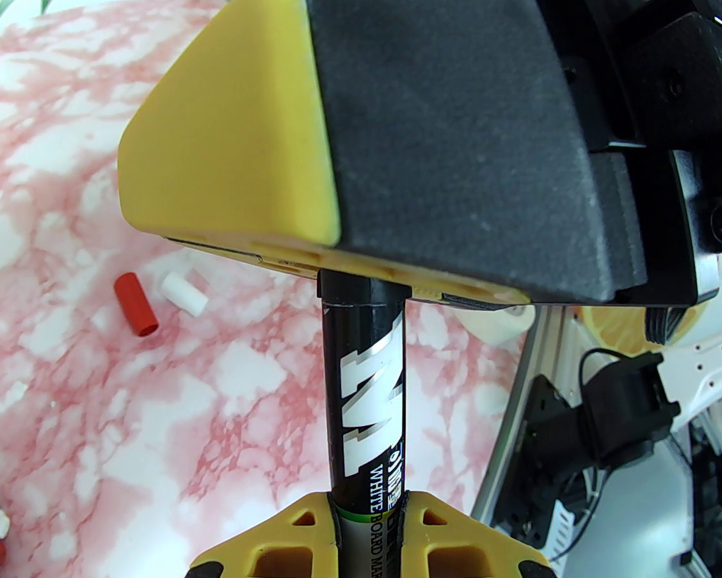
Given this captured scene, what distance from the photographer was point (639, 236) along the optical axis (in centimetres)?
5.7

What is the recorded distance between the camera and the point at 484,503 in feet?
1.03

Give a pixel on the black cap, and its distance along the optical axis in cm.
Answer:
(360, 291), 6.4 cm

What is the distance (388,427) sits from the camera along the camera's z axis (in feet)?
0.23

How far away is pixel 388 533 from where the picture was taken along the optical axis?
74 mm

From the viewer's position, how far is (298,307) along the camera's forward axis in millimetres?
319

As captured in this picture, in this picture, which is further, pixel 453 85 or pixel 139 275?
pixel 139 275

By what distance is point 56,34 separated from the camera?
1.031 ft

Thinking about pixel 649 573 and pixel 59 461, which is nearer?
pixel 59 461

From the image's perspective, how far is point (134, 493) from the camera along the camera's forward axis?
18.3 cm

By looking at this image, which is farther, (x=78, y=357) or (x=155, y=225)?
(x=78, y=357)

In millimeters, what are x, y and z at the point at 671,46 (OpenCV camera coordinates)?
(49, -39, 45)

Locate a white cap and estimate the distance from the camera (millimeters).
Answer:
(184,291), 255 millimeters

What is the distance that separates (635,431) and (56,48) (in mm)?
651

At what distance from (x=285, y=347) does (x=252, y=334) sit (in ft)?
0.08

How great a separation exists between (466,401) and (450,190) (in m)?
0.35

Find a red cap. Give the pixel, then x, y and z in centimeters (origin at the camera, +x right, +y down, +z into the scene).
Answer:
[134,304], at (-13.4, 0.8, 23.0)

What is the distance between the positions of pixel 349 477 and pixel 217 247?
4.5cm

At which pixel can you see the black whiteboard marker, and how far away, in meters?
(367,387), 0.067 meters

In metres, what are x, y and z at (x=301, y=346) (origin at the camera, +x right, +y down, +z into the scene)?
(-0.041, 0.040, 0.301)

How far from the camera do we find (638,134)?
0.05 metres
